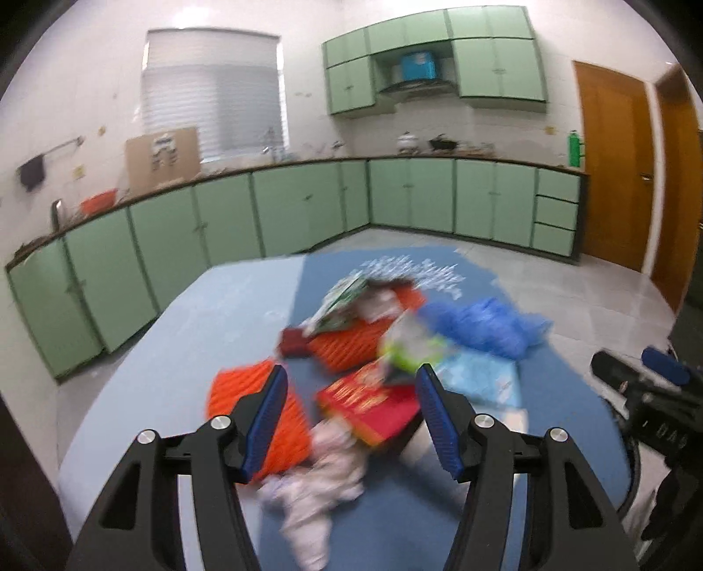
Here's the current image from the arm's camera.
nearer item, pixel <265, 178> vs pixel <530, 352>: pixel <530, 352>
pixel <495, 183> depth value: 1.84 m
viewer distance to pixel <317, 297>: 0.41 m
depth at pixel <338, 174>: 2.25 m
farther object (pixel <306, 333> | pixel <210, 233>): pixel <210, 233>
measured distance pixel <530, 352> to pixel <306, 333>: 0.24 m
